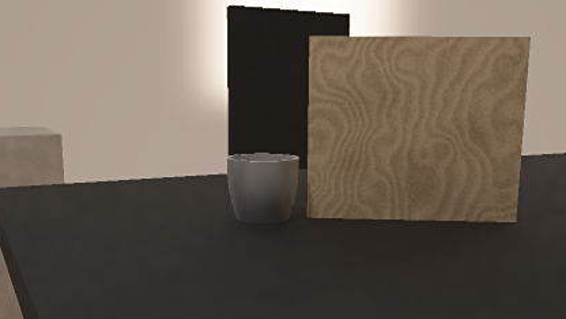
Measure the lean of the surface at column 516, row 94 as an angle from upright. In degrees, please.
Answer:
About 0°.
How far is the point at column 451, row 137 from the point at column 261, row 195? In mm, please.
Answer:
About 196 mm.
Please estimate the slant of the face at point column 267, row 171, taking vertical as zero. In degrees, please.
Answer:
About 1°.
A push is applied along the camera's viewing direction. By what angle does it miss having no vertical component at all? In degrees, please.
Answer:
About 6°.
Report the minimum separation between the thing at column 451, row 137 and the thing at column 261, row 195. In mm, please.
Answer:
About 9 mm.
